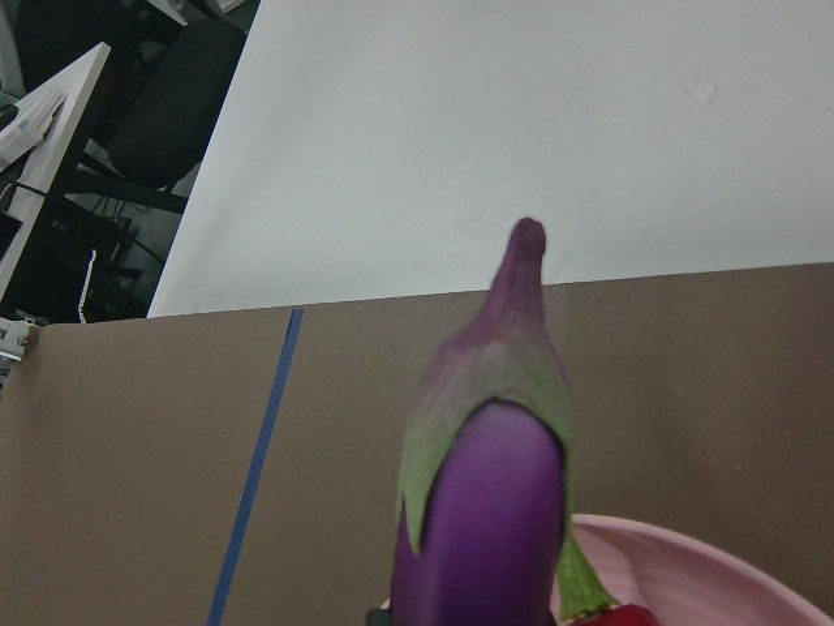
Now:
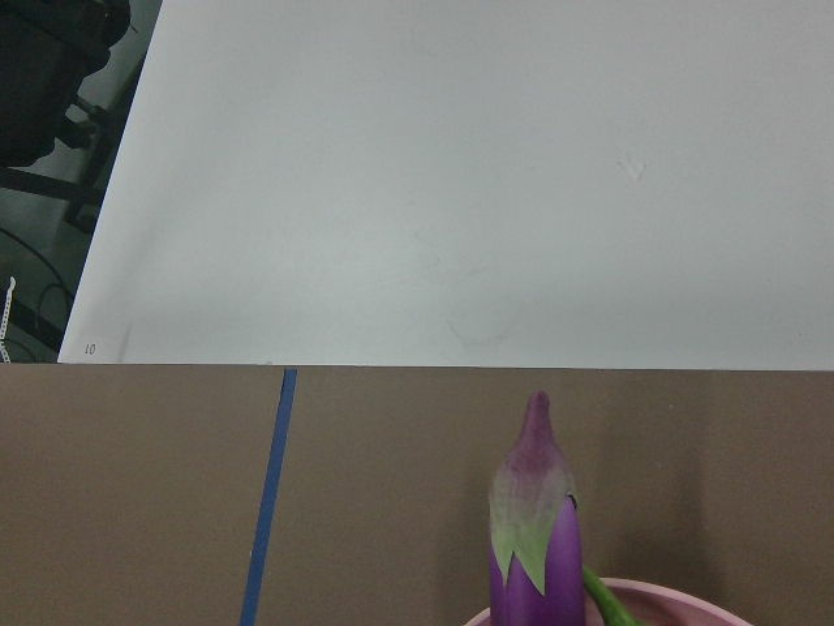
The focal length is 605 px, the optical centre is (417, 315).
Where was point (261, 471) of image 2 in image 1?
[261, 410]
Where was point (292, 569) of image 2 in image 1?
[276, 510]
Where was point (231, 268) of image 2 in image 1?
[289, 240]
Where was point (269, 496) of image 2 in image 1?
[265, 435]
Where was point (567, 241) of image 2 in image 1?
[621, 179]
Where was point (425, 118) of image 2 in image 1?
[480, 75]
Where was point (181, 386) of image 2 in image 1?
[206, 332]
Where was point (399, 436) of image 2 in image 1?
[393, 366]
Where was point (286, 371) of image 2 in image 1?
[293, 310]
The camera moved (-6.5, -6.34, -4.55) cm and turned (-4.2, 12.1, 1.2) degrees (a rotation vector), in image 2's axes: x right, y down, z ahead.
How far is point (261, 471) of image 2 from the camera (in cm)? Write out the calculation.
In image 1: (261, 410)
Lens distortion: small
With the camera's turn undone = (261, 410) rotated by (4.2, -12.1, -1.2) degrees = (119, 376)
Parallax in x = 119 − 261 = -142 px
Pixels from centre = 119 − 417 = -298 px
Depth = (focal length × move right − pixels from centre × move ahead) ÷ parallax = (605 × (-6.5) − (-298) × (-4.55)) ÷ (-142) = (-3932.5 − 1355.9) ÷ (-142) = -5288.4 ÷ (-142) = 37.2 cm
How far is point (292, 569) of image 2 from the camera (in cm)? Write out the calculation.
In image 1: (276, 510)
Lens distortion: small
With the camera's turn undone = (276, 510) rotated by (4.2, -12.1, -1.2) degrees = (141, 479)
Parallax in x = 141 − 292 = -151 px
Pixels from centre = 141 − 417 = -276 px
Depth = (focal length × move right − pixels from centre × move ahead) ÷ parallax = (605 × (-6.5) − (-276) × (-4.55)) ÷ (-151) = (-3932.5 − 1255.8) ÷ (-151) = -5188.3 ÷ (-151) = 34.4 cm
